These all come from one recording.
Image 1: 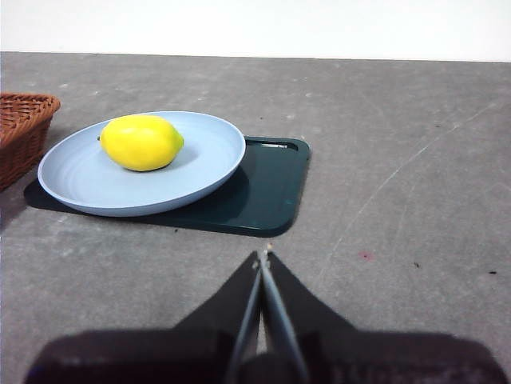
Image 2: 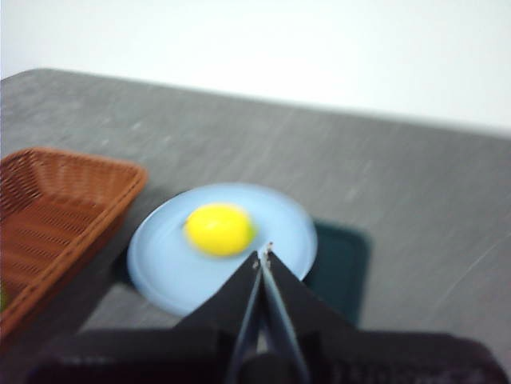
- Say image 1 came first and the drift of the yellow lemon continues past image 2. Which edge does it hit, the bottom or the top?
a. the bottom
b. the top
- a
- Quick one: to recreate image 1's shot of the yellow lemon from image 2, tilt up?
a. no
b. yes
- a
